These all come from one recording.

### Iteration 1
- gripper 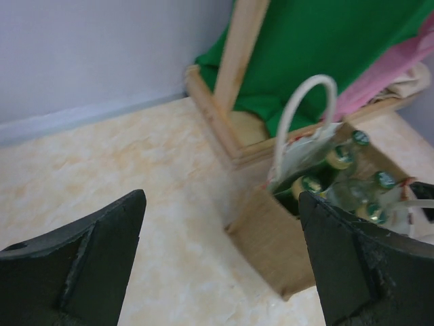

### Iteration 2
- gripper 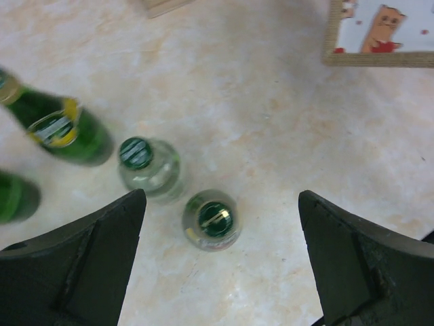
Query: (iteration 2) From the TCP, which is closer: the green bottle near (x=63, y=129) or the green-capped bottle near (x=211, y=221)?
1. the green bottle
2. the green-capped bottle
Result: 2.
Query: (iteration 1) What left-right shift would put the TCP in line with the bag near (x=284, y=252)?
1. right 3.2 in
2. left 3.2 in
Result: 1.
